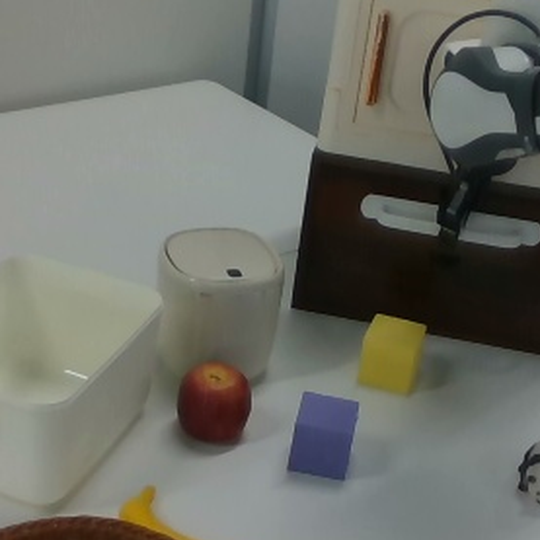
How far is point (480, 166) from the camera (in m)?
1.21
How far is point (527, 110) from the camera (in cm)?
94.1
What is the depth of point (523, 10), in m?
1.05
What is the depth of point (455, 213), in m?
1.23
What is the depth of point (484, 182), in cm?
124.5
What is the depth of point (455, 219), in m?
1.24
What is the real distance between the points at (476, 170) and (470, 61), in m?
0.22
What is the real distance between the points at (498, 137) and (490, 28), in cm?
16.6
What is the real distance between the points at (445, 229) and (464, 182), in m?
0.09
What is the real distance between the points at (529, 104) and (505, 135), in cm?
4.1
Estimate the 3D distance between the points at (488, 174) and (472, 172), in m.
0.02
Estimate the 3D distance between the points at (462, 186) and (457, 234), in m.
0.09
